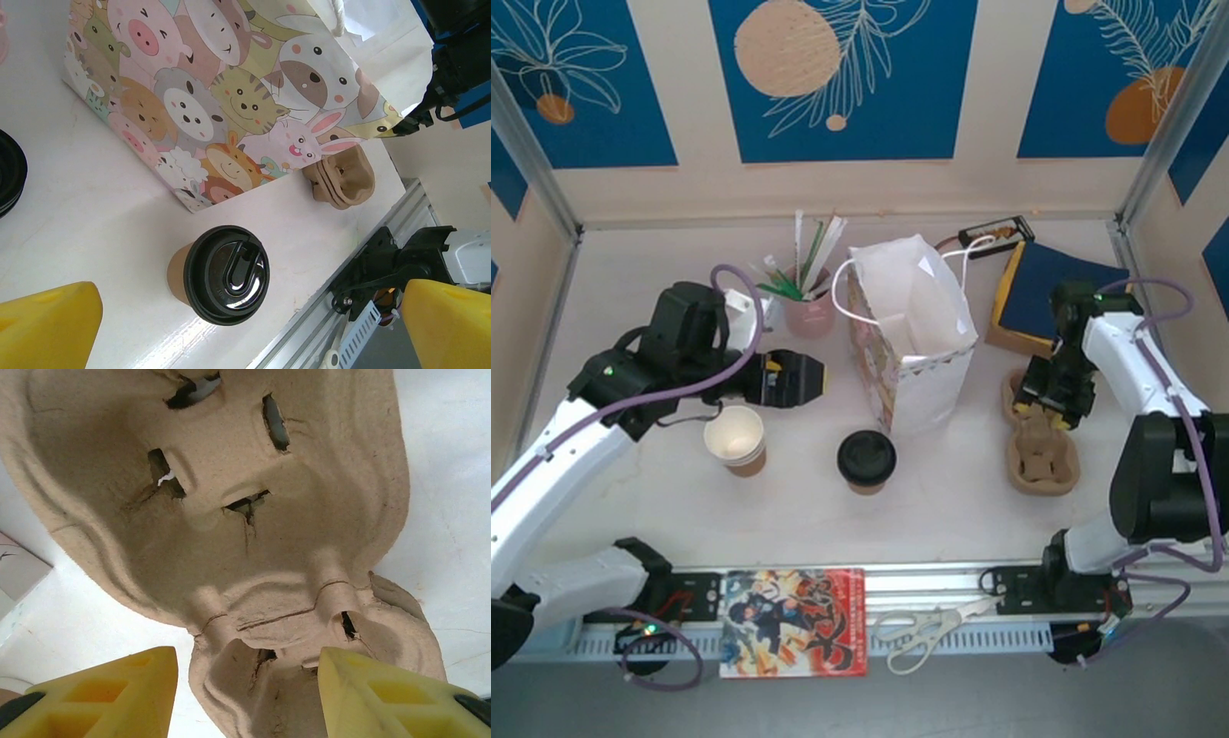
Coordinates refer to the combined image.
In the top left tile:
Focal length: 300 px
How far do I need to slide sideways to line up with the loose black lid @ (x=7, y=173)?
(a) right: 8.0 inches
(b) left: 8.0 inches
(b) left: 8.0 inches

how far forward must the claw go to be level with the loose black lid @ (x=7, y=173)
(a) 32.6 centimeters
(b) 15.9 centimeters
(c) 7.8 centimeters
(b) 15.9 centimeters

